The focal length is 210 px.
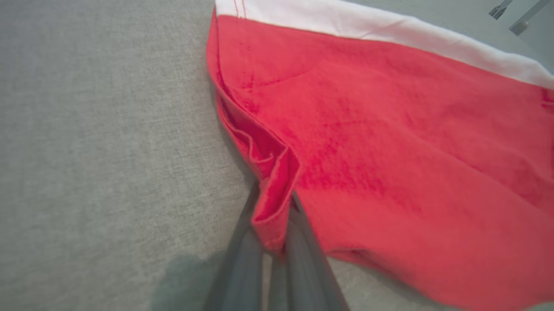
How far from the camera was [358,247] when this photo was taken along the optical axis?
0.275 feet

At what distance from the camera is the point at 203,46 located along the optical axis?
0.128 meters

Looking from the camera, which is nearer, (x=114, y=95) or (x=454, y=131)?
(x=114, y=95)

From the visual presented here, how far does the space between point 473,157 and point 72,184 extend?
196mm

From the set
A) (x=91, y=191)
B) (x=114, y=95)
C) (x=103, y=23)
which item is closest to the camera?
(x=91, y=191)

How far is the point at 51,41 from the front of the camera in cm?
10.8

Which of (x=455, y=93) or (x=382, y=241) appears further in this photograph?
(x=455, y=93)

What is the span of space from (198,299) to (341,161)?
7.9 cm

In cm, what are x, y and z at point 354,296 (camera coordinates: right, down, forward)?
(3.3, 6.0, 8.7)

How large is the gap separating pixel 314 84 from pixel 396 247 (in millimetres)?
89

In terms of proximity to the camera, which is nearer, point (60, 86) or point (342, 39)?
point (60, 86)

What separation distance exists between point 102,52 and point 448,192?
0.192 meters

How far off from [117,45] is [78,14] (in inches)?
1.54

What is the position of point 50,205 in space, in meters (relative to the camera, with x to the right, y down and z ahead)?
(-0.082, 0.021, 0.075)

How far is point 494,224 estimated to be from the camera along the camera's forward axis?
0.328ft

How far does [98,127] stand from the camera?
3.60 inches

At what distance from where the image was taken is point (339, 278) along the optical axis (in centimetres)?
8.7

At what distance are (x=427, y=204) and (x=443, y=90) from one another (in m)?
0.084

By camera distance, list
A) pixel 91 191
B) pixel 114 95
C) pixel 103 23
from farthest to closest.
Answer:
pixel 103 23, pixel 114 95, pixel 91 191

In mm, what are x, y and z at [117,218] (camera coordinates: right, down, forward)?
(-58, 25, 78)

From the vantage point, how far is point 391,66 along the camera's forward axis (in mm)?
139

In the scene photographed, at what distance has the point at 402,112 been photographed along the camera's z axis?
12.4cm

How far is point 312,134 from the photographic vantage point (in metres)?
0.104
